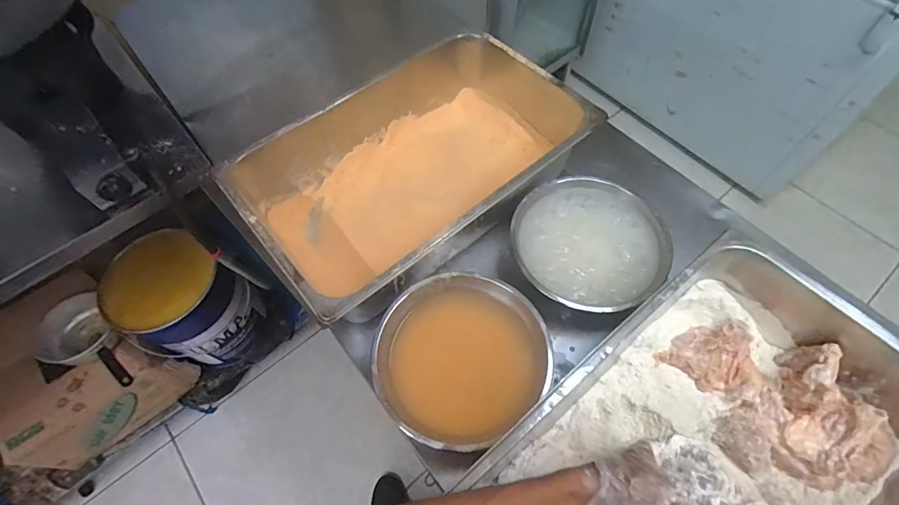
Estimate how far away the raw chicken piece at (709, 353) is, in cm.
58.3
